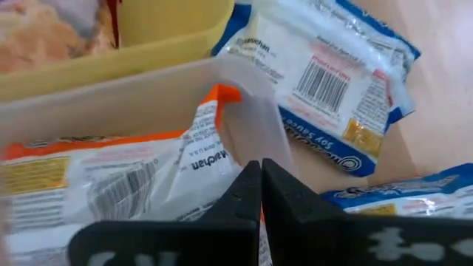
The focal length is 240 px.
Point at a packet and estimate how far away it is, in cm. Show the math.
Pixel: (342, 95)
Endpoints: (244, 28), (389, 124)
Size in pixels = √((389 - 244)² + (124 - 28)²) = 174 px
Physical size ≈ 11.5 cm
Depth = focal length × physical size / size in pixels = 240 × 11.5 / 174 = 15.9 cm
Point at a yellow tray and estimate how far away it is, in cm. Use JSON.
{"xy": [157, 25], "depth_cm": 14.2}
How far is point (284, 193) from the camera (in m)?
0.073
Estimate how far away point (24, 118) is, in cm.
9.6
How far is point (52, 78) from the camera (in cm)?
9.0
